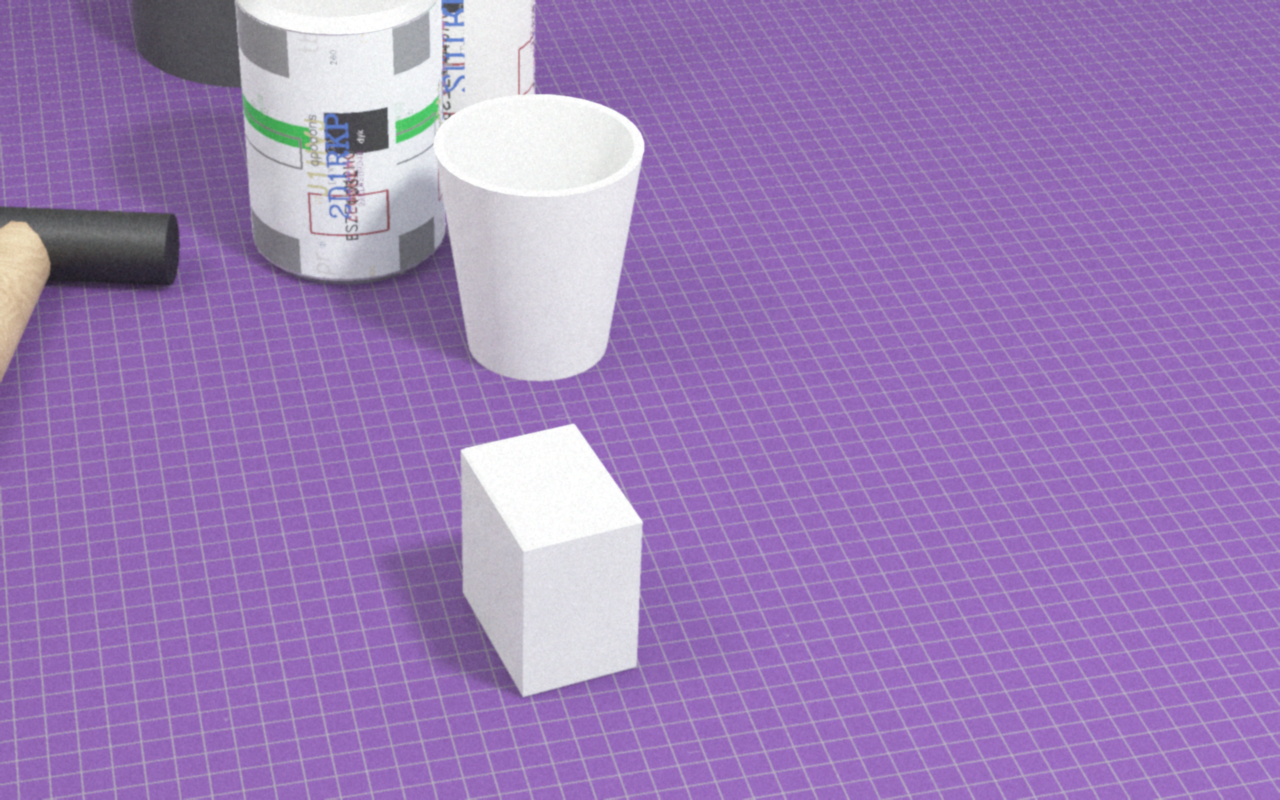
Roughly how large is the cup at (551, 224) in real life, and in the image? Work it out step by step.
Real size ≈ 10.1 cm
Edges: (530, 95), (576, 373)
Apparent size = √((576 - 530)² + (373 - 95)²) = 282 px
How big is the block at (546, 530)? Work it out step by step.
Real size ≈ 7.5 cm
Edges: (525, 435), (580, 681)
Apparent size = √((580 - 525)² + (681 - 435)²) = 252 px
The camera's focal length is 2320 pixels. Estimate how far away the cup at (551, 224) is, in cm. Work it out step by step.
Depth = focal length · real size / apparent size = 2320 · 10.1 / 282 = 83.1 cm
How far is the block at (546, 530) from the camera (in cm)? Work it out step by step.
Depth = focal length · real size / apparent size = 2320 · 7.5 / 252 = 69.0 cm
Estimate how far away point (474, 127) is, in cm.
82.2
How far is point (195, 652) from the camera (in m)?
0.703
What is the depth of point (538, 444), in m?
0.699
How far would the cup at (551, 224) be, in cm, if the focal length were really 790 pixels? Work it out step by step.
Depth = focal length · real size / apparent size = 790 · 10.1 / 282 = 28.3 cm
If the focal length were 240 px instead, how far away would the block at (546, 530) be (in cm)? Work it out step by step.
Depth = focal length · real size / apparent size = 240 · 7.5 / 252 = 7.1 cm
